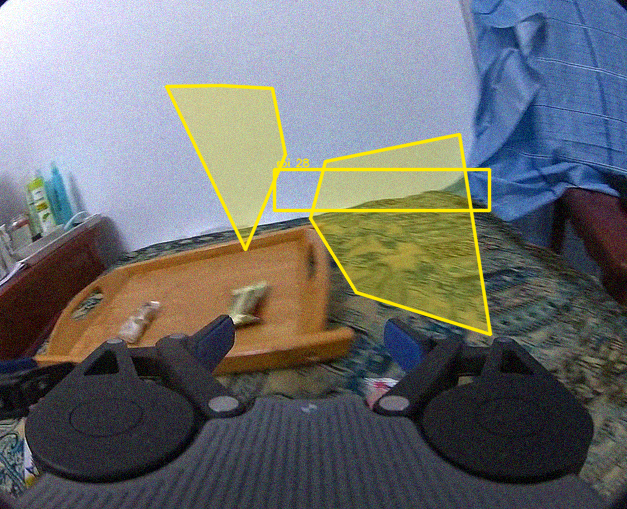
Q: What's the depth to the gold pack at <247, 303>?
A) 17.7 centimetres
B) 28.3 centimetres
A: B
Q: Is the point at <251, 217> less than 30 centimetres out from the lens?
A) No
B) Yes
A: A
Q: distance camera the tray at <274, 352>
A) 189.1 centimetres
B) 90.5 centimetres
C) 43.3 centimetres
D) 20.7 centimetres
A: D
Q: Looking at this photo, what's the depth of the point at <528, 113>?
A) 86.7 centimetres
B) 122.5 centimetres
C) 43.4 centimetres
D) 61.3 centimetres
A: C
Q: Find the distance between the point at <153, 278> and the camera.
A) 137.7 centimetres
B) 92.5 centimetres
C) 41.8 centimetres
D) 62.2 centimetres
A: C
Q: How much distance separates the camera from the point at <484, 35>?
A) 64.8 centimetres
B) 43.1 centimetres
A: B
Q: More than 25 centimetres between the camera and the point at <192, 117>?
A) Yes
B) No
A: A
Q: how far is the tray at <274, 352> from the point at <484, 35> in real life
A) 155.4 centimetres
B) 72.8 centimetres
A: B
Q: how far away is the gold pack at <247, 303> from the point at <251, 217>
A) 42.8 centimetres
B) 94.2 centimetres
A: A
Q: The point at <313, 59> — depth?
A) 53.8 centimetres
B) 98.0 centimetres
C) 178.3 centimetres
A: A
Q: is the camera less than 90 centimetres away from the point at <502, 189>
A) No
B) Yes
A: B
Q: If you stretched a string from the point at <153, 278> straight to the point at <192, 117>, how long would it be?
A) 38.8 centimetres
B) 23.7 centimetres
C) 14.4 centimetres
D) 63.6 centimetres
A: A
